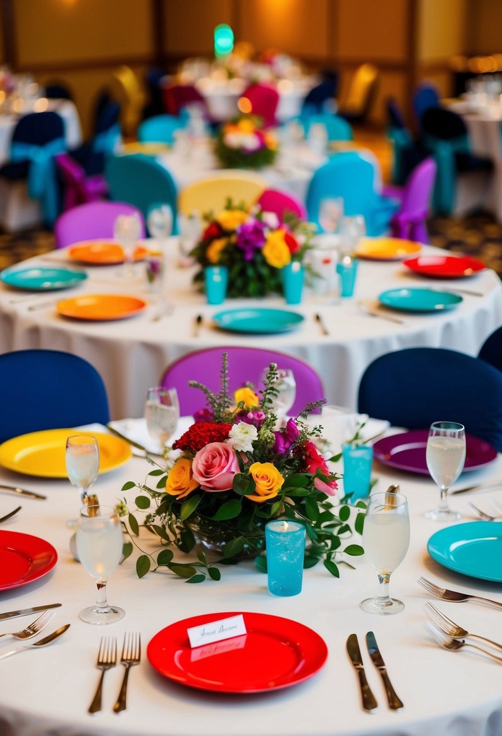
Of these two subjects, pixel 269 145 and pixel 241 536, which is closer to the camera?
pixel 241 536

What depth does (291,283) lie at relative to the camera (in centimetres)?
367

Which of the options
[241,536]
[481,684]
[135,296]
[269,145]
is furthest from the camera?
[269,145]

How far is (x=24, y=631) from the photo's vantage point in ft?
5.23

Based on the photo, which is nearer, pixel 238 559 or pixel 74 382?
pixel 238 559

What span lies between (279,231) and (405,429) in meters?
1.11

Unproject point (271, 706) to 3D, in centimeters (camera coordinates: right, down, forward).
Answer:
(3, 48, 140)

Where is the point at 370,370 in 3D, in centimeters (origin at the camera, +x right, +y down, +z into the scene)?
(34, 1, 285)

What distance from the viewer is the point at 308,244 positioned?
3794 mm

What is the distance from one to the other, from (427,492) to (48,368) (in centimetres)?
124

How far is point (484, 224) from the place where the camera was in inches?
358

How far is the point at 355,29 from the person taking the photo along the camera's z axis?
1383 centimetres

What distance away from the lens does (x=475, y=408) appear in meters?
2.78

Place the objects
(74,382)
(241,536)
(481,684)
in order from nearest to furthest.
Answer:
(481,684)
(241,536)
(74,382)

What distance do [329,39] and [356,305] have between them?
1168cm

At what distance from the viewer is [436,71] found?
43.3 feet

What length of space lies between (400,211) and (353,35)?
8.69 metres

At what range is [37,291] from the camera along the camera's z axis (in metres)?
3.91

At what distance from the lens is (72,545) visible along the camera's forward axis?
1878mm

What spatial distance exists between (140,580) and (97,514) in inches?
11.8

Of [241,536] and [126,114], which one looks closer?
[241,536]

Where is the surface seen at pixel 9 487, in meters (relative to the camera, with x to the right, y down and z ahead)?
(-0.53, 0.26, 2.21)

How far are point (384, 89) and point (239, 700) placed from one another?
13.1m
